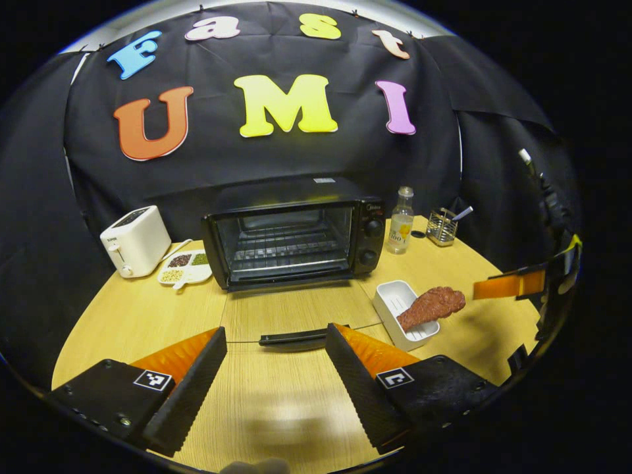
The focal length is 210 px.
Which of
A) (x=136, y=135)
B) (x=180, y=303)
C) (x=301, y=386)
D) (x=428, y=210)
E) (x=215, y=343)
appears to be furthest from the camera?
(x=428, y=210)

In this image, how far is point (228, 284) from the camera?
0.374 metres

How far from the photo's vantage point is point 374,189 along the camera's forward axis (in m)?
0.789

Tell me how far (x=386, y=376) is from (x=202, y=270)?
0.478 metres

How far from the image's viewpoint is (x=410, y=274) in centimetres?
44.8

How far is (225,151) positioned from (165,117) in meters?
0.262

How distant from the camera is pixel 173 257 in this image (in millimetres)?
471

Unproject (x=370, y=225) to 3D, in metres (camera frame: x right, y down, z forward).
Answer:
(0.098, -0.023, 0.369)

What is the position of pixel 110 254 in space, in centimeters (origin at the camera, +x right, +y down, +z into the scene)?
(-48.9, 4.6, 32.5)

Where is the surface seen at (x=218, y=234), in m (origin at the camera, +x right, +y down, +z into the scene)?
(-0.167, -0.006, 0.335)

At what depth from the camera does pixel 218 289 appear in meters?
0.398

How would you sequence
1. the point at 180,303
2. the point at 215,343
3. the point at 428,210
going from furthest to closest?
the point at 428,210
the point at 180,303
the point at 215,343

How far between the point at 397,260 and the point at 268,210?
0.350 m

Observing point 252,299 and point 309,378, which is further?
point 252,299

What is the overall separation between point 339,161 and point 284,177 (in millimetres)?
208

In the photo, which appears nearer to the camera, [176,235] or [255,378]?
[255,378]

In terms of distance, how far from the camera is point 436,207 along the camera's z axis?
0.897 metres

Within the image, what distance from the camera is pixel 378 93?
61.5 cm

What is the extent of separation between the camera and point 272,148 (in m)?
0.617

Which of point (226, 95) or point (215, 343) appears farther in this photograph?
point (226, 95)

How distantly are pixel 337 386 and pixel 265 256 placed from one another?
327mm

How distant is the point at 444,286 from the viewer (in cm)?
40.0

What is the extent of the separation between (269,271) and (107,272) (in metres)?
0.699
